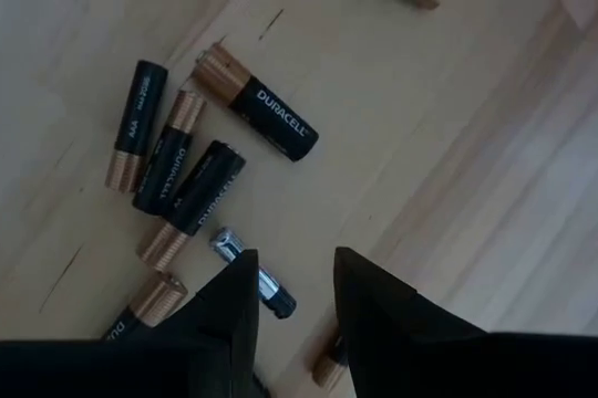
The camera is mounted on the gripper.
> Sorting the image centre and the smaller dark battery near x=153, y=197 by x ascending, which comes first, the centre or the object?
the object
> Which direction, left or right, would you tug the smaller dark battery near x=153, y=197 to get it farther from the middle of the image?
left
